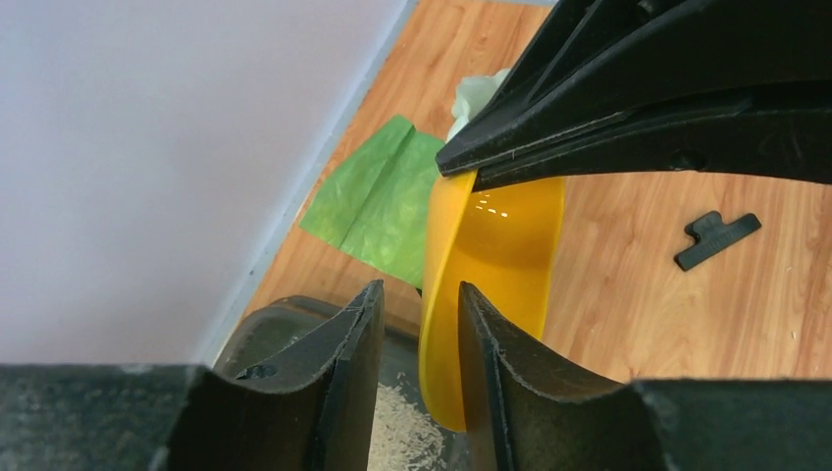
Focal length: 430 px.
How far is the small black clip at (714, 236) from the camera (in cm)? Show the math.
Real span ≈ 4.4 cm
Endpoints: (702, 216), (722, 249)
Apparent span = √((722 − 702)² + (249 − 216)²) = 39 px
Distance from the camera = focal length × real span / apparent span = 430 × 4.4 / 39 = 48.5 cm
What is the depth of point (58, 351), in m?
0.44
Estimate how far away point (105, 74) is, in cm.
40.3
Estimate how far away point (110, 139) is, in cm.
42.4
